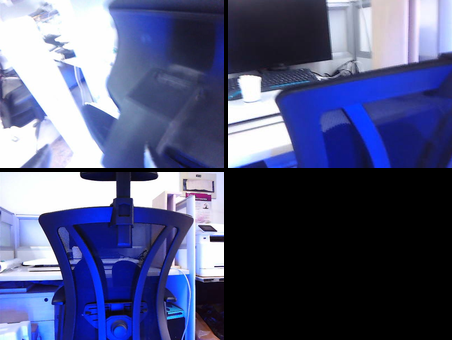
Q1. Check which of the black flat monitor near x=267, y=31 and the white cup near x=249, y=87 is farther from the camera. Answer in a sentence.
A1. Between the black flat monitor near x=267, y=31 and the white cup near x=249, y=87, the greater distance from the camera belongs to the black flat monitor.

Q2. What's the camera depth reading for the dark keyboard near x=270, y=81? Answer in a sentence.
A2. The scene depth at the dark keyboard near x=270, y=81 is 45 in.

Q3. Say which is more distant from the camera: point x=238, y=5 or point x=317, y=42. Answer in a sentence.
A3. Given point x=238, y=5 and point x=317, y=42, the farther one from the lens is point x=317, y=42.

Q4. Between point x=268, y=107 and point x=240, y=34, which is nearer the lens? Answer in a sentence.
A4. Comparing how far point x=240, y=34 and point x=268, y=107 are from the camera, the nearer is point x=268, y=107.

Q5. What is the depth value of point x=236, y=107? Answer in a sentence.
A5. The camera sees point x=236, y=107 at a depth of 36 in.

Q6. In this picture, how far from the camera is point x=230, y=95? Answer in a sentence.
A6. Measured from the camera, point x=230, y=95 is 40 in away.

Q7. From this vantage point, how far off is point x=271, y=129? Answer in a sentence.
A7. From where the picture was taken, point x=271, y=129 is about 33 in away.

